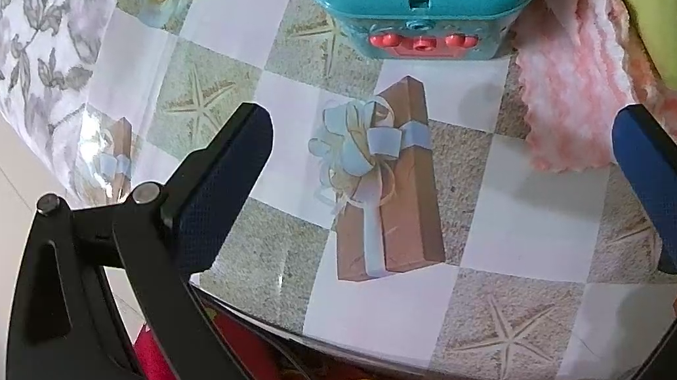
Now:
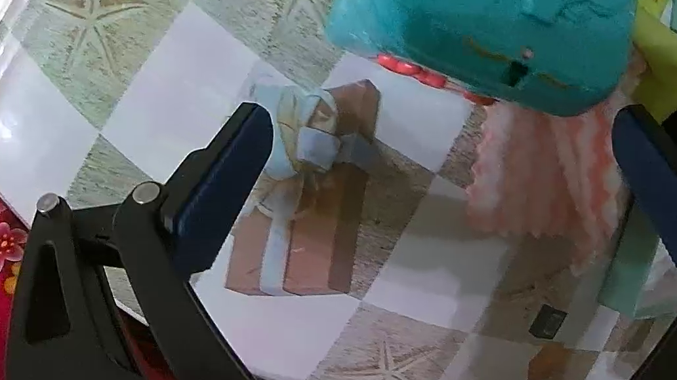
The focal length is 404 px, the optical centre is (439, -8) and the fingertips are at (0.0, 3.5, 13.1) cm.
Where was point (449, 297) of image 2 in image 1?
[548, 248]
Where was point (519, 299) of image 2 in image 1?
[630, 236]
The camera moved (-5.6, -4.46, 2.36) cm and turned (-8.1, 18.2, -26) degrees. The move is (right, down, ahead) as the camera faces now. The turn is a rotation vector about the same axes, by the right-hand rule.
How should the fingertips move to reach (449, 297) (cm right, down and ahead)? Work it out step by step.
Match in image 1: (548, 248)
Lens distortion: large, but it mostly cancels out here
Without the rotation = (548, 248) rotated by (8.1, -18.2, 26) degrees = (316, 169)
Parallax in x = 316 − 449 = -133 px
Pixels from centre = 316 − 439 = -123 px
Depth = (focal length × move right − pixels from centre × move ahead) ÷ parallax = (404 × (-5.6) − (-123) × 2.36) ÷ (-133) = (-2262.4 − (-290.28)) ÷ (-133) = -1972.12 ÷ (-133) = 14.8 cm
Right of the camera ≈ 0.5 cm
Down from the camera ≈ 14.2 cm
From the fingertips = (right, down, depth) − fingertips = (0.5, 14.2, 14.8) − (0.0, 3.5, 13.1) = (0.5, 10.7, 1.7) cm
Between the fingers? no
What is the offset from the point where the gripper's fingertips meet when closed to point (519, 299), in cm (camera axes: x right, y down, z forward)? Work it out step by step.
Match in image 1: (630, 236)
Lens distortion: large, but it mostly cancels out here
Without the rotation = (630, 236) rotated by (8.1, -18.2, 26) degrees = (389, 179)
Parallax in x = 389 − 519 = -130 px
Pixels from centre = 389 − 439 = -50 px
Depth = (focal length × move right − pixels from centre × move ahead) ÷ parallax = (404 × (-5.6) − (-50) × 2.36) ÷ (-130) = (-2262.4 − (-118)) ÷ (-130) = -2144.4 ÷ (-130) = 16.5 cm
Right of the camera ≈ 4.2 cm
Down from the camera ≈ 16.3 cm
From the fingertips = (right, down, depth) − fingertips = (4.2, 16.3, 16.5) − (0.0, 3.5, 13.1) = (4.2, 12.8, 3.4) cm
Between the fingers? no
